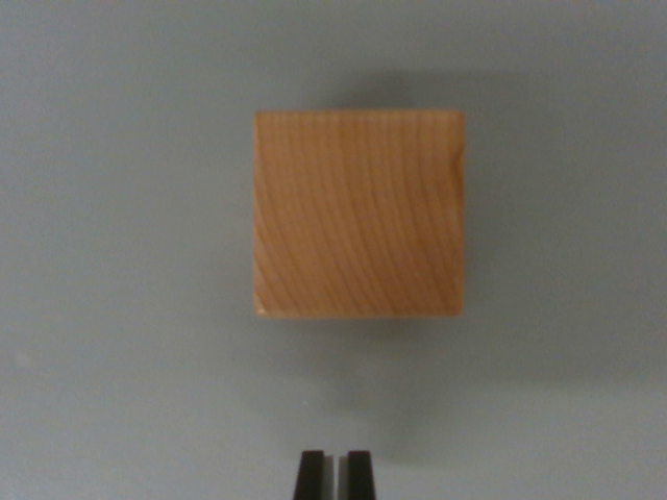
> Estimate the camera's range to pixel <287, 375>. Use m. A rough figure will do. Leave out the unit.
0.18
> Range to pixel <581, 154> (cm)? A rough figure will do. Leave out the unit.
18
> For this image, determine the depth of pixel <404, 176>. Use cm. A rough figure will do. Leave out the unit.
13
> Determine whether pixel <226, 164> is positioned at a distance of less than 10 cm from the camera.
no
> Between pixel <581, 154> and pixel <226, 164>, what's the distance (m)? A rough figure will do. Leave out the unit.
0.10
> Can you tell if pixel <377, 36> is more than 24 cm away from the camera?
no
